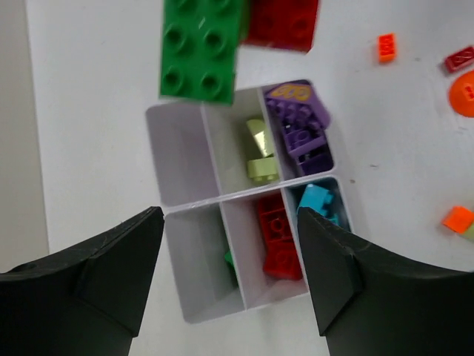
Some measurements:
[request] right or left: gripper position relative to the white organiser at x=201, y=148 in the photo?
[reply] right
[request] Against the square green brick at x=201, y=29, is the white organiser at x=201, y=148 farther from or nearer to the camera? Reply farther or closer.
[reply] farther
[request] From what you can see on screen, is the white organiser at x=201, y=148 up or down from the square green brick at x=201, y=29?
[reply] down
